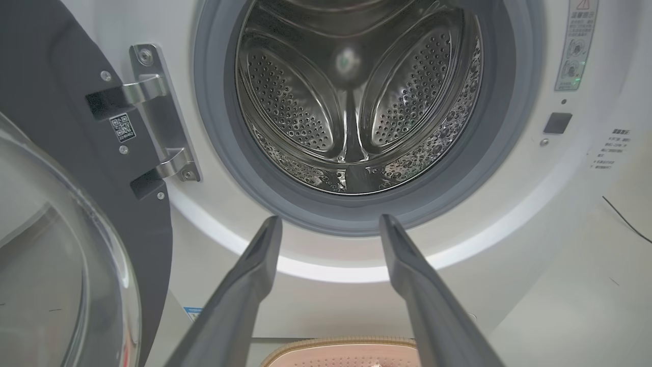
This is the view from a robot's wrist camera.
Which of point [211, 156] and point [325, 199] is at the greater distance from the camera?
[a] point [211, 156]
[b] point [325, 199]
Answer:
b
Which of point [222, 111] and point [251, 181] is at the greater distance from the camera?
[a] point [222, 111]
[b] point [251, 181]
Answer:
b
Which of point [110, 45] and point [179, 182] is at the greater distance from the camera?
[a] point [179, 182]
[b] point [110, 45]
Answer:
a
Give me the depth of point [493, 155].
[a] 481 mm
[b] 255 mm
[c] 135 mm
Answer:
b
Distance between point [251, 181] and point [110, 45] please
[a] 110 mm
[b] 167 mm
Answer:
b
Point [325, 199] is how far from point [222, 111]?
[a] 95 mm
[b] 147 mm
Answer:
b
